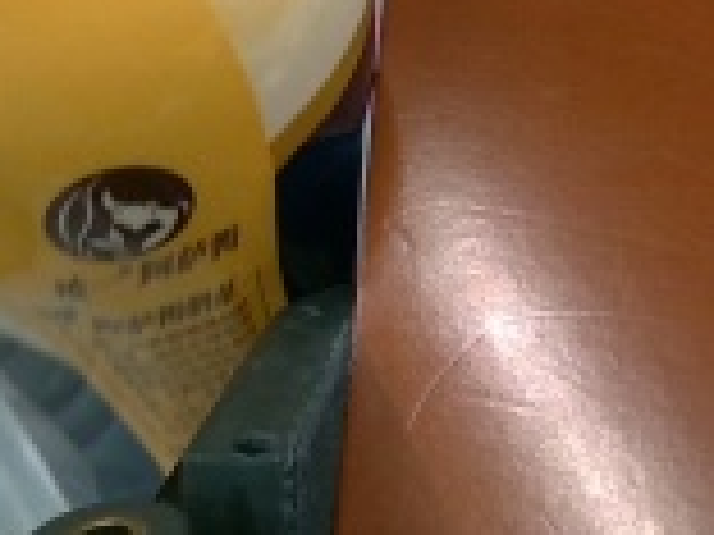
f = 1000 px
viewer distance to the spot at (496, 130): 100mm
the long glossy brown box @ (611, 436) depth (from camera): 80mm
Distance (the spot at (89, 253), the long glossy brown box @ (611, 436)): 45mm
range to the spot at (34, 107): 76mm
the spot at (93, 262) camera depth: 87mm
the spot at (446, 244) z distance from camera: 92mm
